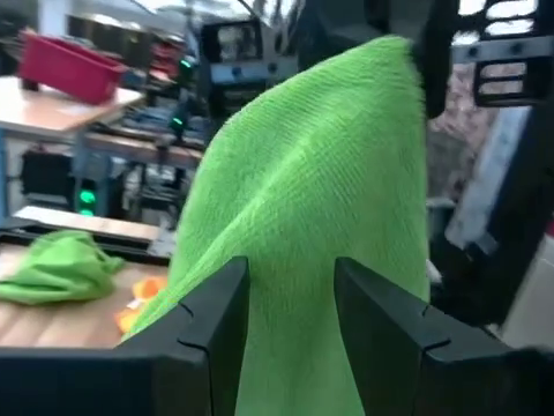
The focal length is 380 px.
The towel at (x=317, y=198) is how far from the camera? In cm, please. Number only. 11.2
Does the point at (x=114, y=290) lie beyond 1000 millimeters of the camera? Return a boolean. False
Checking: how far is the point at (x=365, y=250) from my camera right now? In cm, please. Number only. 11.7
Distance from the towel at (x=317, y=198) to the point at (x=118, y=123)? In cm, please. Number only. 213.5
